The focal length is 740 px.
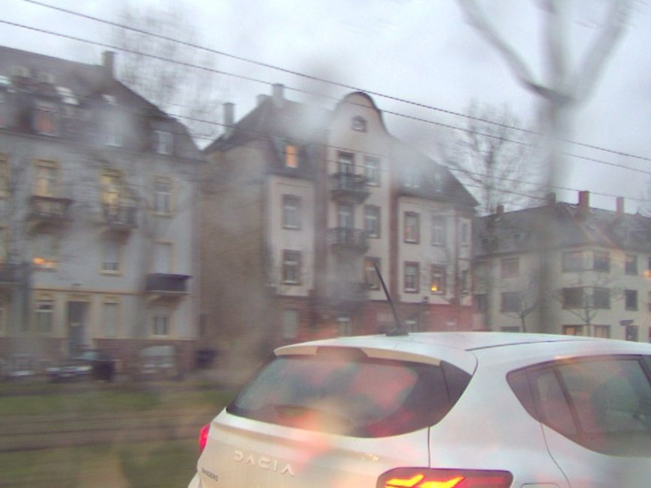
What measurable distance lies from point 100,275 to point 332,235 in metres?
16.9

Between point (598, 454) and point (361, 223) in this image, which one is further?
point (361, 223)

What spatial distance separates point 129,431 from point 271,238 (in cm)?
3774

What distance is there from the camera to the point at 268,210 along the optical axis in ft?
155

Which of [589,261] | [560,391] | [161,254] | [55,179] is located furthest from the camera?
[589,261]

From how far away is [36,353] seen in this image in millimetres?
36041

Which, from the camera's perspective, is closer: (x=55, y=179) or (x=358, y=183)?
(x=55, y=179)

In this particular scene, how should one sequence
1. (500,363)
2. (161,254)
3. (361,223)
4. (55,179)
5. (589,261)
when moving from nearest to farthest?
(500,363) → (55,179) → (161,254) → (361,223) → (589,261)

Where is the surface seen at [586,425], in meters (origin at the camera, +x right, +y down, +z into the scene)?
(0.95, 0.66, 2.94)

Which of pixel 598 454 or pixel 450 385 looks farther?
pixel 598 454

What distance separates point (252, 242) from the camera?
157 feet

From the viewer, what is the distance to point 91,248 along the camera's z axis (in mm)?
38804

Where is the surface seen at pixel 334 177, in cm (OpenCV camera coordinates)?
(37, -414, 5056)

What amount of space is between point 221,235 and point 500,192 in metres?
27.0

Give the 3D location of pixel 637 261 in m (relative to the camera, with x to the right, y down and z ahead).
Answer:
(27.97, 1.87, 74.97)

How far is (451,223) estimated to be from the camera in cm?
5836

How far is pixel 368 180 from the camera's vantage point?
52.8m

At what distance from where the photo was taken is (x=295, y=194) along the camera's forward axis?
160 feet

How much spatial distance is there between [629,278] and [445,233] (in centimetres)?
2461

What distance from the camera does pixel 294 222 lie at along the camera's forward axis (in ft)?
159

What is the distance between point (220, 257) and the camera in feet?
166

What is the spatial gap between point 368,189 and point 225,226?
10.0m

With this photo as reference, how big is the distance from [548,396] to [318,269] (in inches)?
1806
